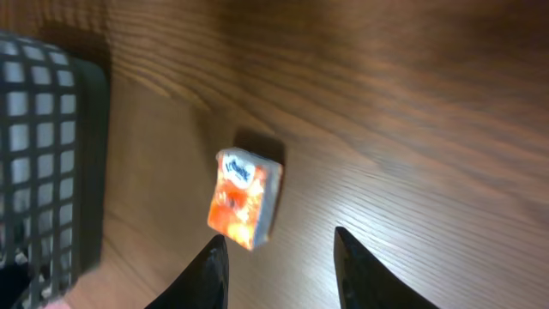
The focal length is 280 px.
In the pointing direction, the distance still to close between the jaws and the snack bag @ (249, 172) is 12 cm.
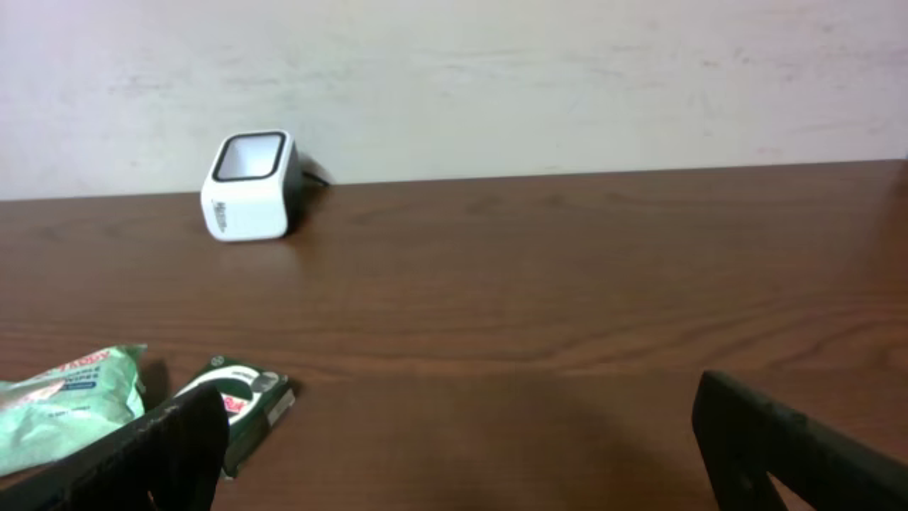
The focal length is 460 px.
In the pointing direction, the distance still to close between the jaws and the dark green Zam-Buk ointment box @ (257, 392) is 15 cm.
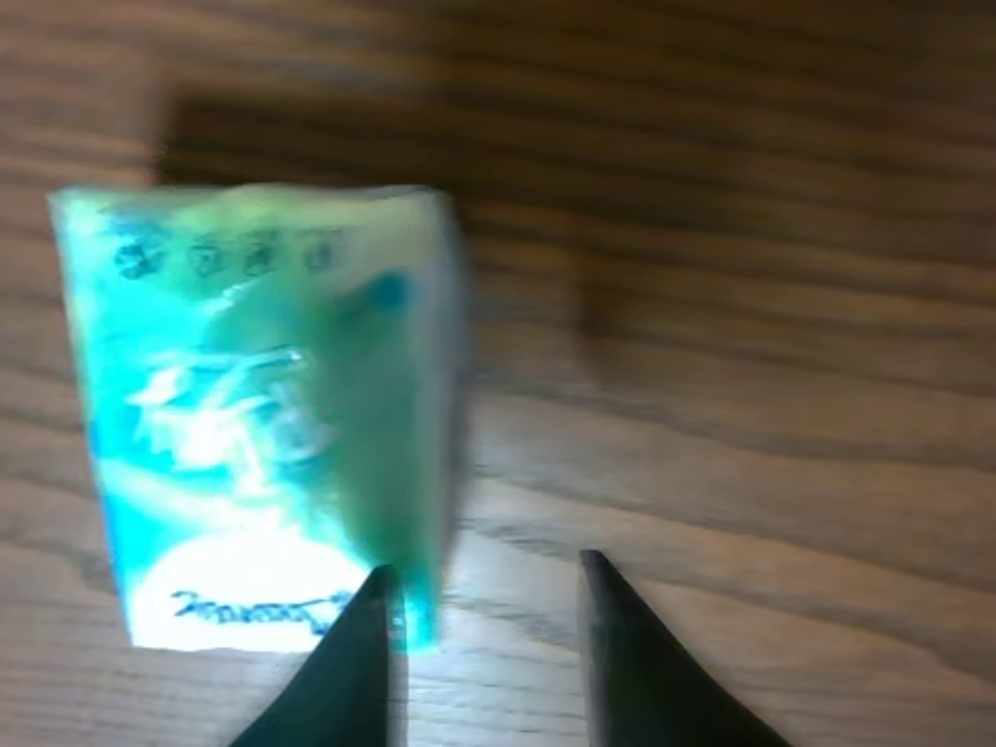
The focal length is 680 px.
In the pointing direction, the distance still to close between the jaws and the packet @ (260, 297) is 1 cm.
